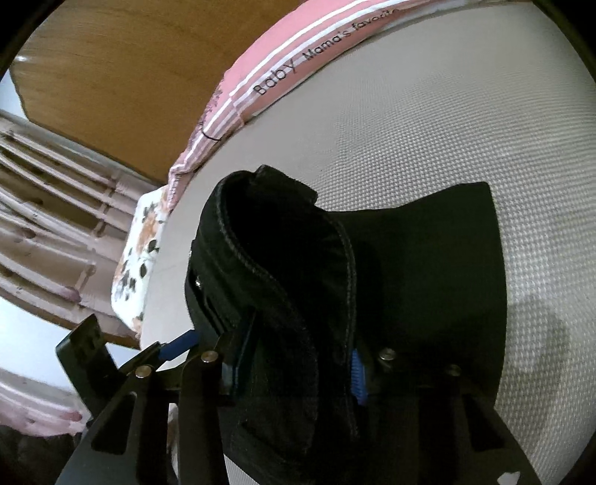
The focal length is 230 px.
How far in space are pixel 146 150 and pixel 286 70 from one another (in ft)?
2.936

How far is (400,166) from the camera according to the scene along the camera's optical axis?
136 mm

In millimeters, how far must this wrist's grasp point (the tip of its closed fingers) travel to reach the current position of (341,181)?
108

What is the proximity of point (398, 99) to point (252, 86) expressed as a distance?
11.32 inches

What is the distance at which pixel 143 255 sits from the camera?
725mm

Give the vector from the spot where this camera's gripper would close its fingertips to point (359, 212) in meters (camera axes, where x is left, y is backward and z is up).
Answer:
(-0.039, -0.015, 0.063)

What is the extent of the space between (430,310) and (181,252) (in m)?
0.481

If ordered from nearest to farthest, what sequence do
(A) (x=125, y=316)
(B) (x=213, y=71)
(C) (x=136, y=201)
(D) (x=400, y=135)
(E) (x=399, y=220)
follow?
(E) (x=399, y=220), (D) (x=400, y=135), (B) (x=213, y=71), (A) (x=125, y=316), (C) (x=136, y=201)

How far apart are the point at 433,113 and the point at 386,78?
0.286 ft

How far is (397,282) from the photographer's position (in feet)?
0.357

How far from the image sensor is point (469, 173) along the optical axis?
98mm

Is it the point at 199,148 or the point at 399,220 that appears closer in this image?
the point at 399,220

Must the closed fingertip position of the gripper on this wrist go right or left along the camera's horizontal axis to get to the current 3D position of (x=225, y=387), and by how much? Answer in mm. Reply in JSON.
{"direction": "left", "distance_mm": 26}

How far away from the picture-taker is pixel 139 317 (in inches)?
26.03

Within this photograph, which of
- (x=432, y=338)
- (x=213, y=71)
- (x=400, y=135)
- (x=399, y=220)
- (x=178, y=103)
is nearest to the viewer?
(x=432, y=338)

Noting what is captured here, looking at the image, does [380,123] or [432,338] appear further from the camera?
[380,123]

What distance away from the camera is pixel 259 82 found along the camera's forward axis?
314 mm

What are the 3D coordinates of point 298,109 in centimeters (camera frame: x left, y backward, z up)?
(-0.1, -27.9, 20.1)

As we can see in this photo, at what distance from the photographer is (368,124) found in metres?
0.171

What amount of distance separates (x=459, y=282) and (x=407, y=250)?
1.31 inches

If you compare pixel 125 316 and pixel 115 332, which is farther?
pixel 115 332

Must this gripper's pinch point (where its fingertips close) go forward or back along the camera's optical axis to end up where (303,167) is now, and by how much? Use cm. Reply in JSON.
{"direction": "forward", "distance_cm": 8.9}

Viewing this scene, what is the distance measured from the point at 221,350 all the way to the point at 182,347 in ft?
0.645

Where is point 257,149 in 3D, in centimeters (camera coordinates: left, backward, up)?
(6.2, -32.6, 16.0)

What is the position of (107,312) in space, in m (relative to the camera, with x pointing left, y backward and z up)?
(0.983, -0.862, -0.303)

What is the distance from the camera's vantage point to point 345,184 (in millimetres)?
168

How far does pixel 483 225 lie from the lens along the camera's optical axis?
0.270 feet
